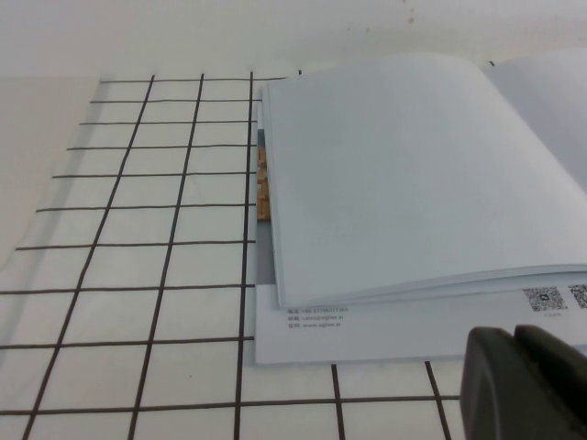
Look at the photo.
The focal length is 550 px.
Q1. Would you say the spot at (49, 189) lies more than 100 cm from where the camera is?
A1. no

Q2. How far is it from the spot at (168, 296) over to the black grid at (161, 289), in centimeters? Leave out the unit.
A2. 0.8

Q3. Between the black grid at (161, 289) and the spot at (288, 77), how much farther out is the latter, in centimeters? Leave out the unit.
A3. 23.1

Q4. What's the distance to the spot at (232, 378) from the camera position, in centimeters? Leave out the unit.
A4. 29.9

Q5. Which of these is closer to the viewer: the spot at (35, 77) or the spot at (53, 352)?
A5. spot at (53, 352)

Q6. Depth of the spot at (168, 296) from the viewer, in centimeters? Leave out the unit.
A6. 34.6

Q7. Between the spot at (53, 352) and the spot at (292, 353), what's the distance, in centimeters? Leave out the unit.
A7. 13.4

